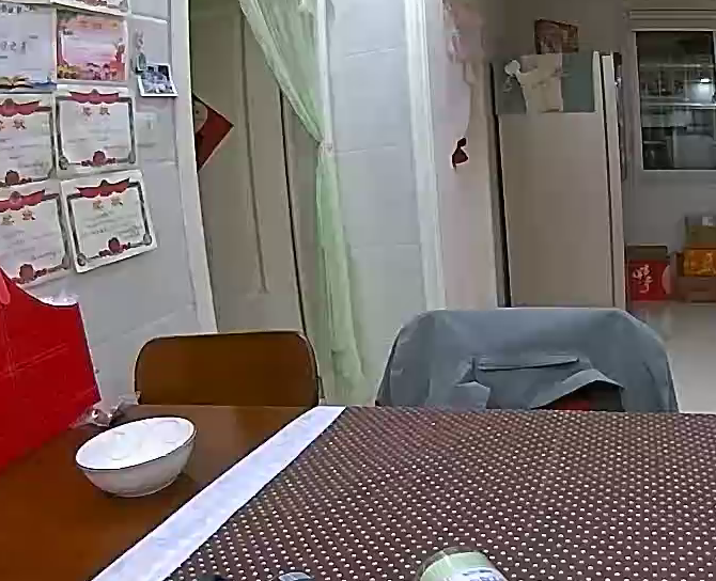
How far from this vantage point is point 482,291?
11.421 ft

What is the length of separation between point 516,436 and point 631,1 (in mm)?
4806

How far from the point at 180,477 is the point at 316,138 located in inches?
74.24

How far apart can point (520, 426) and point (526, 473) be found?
13.8 centimetres

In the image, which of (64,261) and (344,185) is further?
(344,185)

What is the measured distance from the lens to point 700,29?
4365mm

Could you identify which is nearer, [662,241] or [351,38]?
[351,38]

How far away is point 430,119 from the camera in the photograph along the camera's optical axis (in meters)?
2.540

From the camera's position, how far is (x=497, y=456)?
75.7cm

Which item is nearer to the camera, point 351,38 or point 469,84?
point 351,38

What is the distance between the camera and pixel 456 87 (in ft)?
9.889

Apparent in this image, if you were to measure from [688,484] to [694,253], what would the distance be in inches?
174.65

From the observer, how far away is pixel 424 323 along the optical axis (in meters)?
1.207

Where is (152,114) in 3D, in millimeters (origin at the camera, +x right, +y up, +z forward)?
(-556, 469, 1655)

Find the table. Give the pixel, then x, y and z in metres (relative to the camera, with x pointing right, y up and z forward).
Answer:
(22, 511), at (-0.469, -0.269, 0.779)

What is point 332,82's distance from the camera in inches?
102.78

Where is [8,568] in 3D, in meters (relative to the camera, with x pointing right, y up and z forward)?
(-0.418, -0.288, 0.631)

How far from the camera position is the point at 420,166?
256.4 centimetres

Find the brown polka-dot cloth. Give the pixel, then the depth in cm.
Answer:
(503,500), 65.0 cm
